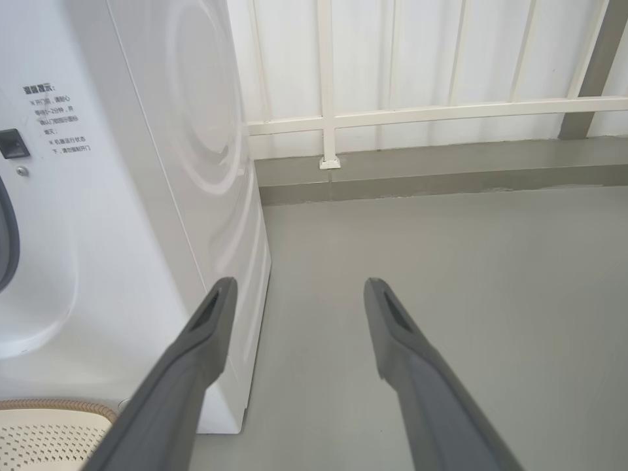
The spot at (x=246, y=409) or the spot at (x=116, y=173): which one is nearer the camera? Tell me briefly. Closer: the spot at (x=116, y=173)
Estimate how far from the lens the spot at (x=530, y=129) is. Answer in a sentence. The depth is 52 in.
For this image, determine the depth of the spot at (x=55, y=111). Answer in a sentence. It's roughly 8 in from the lens.
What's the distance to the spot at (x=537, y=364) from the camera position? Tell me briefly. About 22 in from the camera.
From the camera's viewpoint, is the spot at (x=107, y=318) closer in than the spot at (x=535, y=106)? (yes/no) Yes.
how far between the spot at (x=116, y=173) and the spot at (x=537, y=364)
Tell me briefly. Roughly 27 in in a straight line.
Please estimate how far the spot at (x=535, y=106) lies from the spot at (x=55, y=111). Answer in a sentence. They're about 53 in apart.
